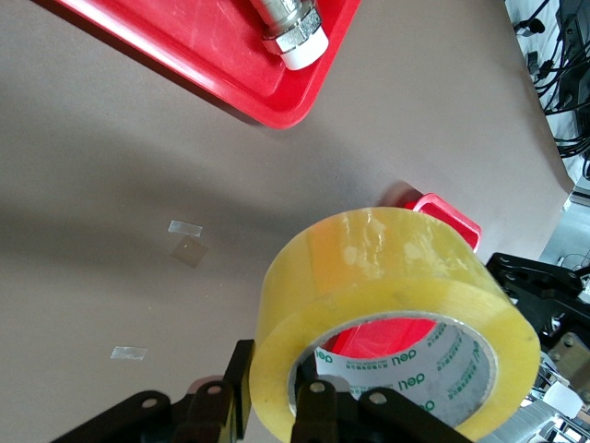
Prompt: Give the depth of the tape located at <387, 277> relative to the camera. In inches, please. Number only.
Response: 4.5

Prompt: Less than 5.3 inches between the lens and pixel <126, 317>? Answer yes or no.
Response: No

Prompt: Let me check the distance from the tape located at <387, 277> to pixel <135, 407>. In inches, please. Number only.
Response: 3.4

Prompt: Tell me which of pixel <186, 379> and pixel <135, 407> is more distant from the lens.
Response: pixel <186, 379>

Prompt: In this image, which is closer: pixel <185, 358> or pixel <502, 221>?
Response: pixel <185, 358>

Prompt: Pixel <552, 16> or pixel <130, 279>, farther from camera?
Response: pixel <552, 16>

